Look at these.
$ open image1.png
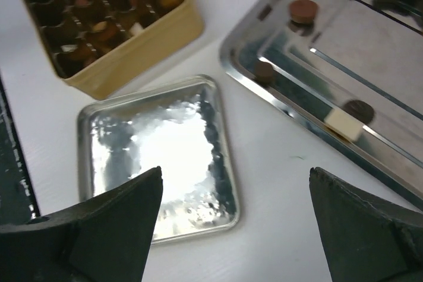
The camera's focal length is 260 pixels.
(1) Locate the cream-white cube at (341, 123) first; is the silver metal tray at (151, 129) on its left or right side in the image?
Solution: left
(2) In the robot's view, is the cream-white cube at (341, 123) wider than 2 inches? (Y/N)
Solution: N
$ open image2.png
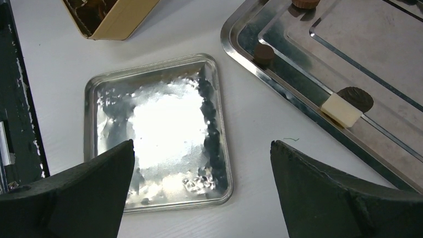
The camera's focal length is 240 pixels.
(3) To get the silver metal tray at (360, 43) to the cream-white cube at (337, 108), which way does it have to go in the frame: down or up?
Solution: down
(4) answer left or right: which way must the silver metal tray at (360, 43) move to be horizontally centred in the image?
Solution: left
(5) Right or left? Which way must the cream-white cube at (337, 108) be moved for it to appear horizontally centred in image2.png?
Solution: left
